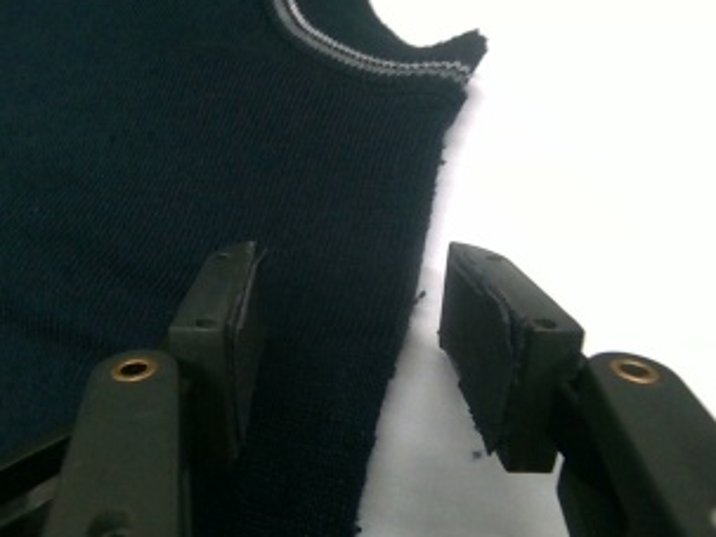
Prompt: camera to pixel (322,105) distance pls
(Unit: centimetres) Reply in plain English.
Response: The distance from the camera to pixel (322,105) is 16.7 centimetres.

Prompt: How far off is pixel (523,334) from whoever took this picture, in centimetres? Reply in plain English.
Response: Measured from the camera, pixel (523,334) is 7.8 centimetres away.

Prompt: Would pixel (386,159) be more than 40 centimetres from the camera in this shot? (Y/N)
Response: N.

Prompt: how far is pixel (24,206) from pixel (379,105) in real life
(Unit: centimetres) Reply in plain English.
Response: A straight line from pixel (379,105) to pixel (24,206) would be 11.7 centimetres long.

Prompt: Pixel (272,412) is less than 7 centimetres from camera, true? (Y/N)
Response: N.

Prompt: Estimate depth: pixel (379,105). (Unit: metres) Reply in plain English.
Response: The distance from the camera to pixel (379,105) is 0.167 metres.

